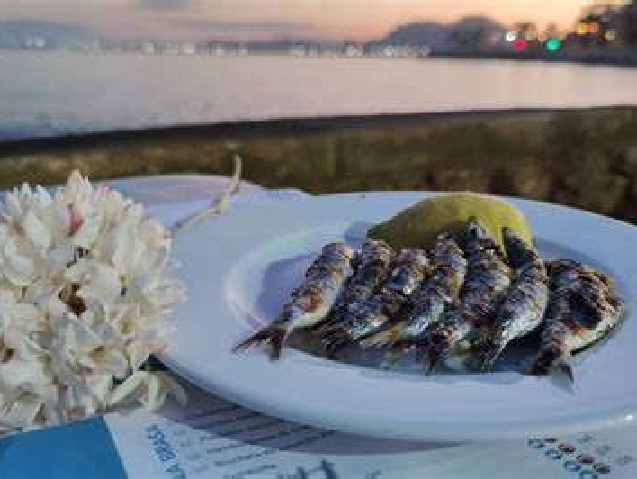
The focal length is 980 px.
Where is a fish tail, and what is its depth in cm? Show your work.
Location: (269, 339)
Endpoints: (234, 348), (287, 335)
Apparent span = √((287 - 234)² + (348 - 335)²) = 55 px
True span ≈ 2.0 cm
Depth = focal length · true span / apparent span = 980 · 2.0 / 55 = 35.6 cm
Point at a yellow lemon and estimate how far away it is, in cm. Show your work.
Location: (450, 218)
Endpoints: (367, 233), (522, 213)
Apparent span = √((522 - 367)² + (233 - 213)²) = 156 px
True span ≈ 8.1 cm
Depth = focal length · true span / apparent span = 980 · 8.1 / 156 = 50.9 cm
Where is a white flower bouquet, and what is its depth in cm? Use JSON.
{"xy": [56, 310], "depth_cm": 32.7}
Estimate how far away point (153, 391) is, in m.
0.342
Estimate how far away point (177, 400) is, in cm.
35.1
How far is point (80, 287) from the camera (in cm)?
33.5
